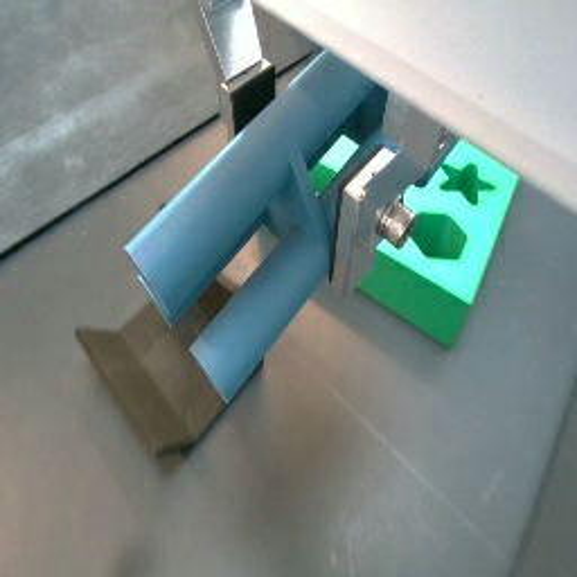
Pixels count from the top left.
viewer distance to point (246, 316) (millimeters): 120
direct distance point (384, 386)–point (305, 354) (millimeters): 71
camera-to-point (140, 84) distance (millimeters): 477
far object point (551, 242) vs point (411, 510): point (551, 242)
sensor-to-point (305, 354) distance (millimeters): 318
